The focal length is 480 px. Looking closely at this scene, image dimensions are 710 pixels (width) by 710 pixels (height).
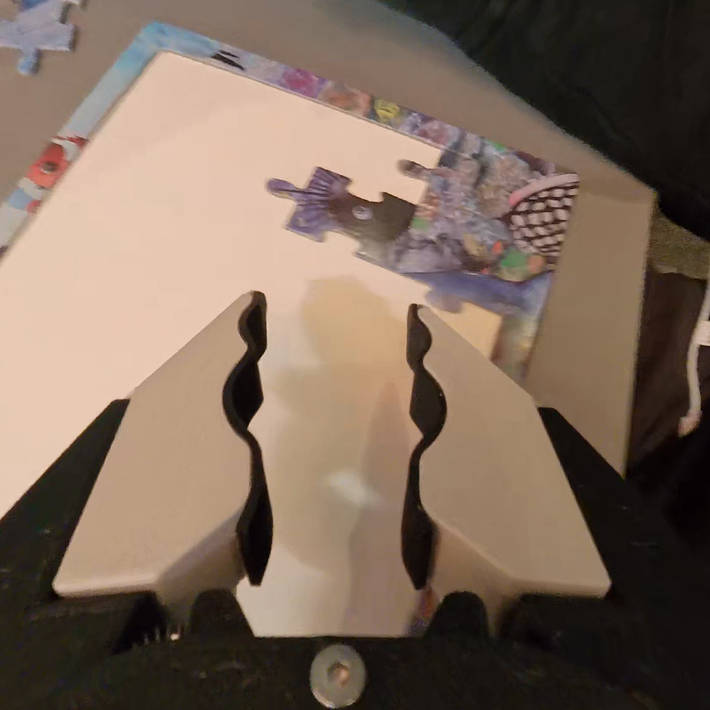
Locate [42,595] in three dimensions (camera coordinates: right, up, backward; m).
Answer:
(-0.040, -0.031, -0.061)

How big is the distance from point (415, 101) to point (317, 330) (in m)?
0.125

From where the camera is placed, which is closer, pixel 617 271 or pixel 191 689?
pixel 191 689

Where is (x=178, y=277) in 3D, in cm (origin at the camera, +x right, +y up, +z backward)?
(-6.9, 3.0, -18.4)

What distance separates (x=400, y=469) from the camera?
16.7cm

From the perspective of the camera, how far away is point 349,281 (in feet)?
0.621

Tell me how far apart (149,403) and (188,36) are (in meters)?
0.212

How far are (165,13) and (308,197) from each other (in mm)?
127

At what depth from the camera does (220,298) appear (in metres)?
0.183

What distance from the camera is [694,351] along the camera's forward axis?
246 millimetres

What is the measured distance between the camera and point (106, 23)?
22.3cm

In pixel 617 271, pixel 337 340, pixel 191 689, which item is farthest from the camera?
pixel 617 271

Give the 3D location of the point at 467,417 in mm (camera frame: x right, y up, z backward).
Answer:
(21, -12, -91)

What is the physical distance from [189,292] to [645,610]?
16.7 cm

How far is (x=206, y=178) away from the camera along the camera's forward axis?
0.200 m

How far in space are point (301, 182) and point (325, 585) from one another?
0.512 ft

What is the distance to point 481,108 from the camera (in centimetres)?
22.4

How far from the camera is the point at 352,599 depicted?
0.502 feet

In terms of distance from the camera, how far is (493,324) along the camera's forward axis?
18.8 cm

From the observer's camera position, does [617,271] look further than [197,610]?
Yes

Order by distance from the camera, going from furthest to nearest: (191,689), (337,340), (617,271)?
(617,271)
(337,340)
(191,689)

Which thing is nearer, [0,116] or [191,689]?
[191,689]
